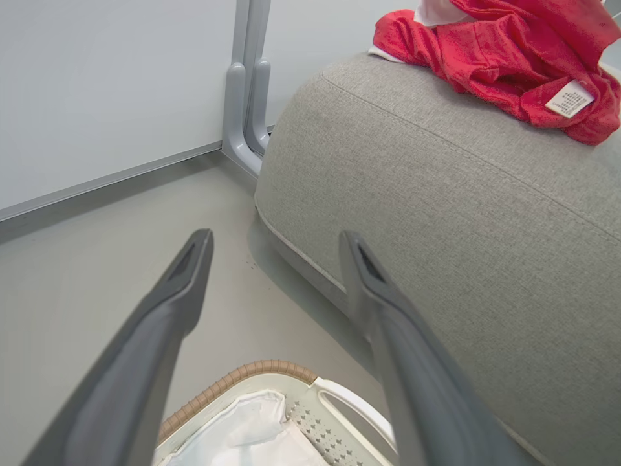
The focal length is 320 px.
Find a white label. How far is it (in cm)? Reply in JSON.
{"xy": [569, 101], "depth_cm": 26.7}
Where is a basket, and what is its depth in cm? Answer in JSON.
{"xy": [342, 445], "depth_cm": 29.5}
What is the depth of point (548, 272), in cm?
24.7
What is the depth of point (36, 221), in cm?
53.6
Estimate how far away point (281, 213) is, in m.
0.436
